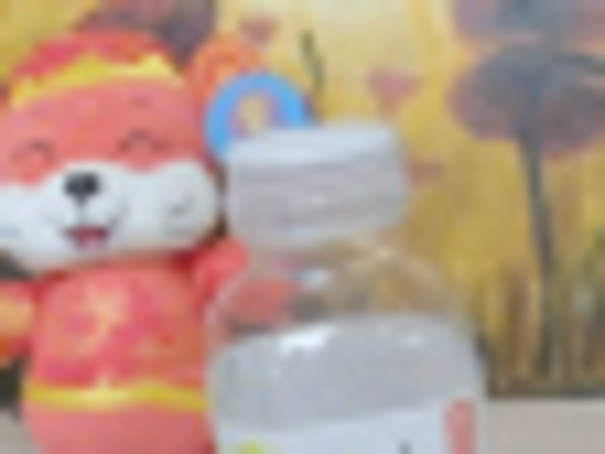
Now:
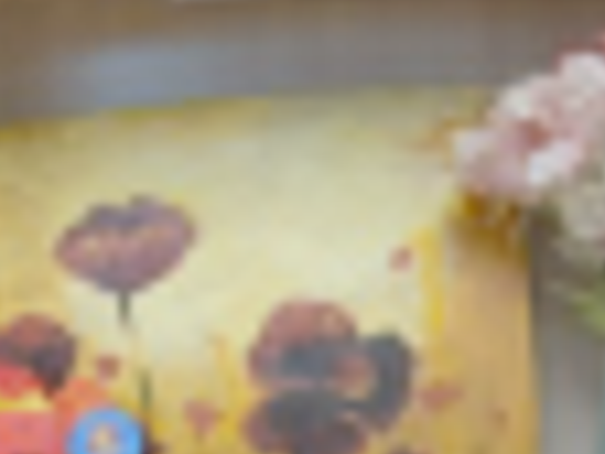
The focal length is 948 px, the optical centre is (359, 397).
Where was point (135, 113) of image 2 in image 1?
out of view
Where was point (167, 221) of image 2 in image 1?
out of view
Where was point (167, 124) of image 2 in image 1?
out of view
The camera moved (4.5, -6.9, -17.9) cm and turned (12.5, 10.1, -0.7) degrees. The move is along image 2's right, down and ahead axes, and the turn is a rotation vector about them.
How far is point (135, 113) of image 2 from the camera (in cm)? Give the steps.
Match in image 1: out of view, so can't triangulate
Estimated depth ≈ 68.5 cm
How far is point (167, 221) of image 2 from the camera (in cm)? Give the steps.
Match in image 1: out of view, so can't triangulate
Estimated depth ≈ 68.1 cm
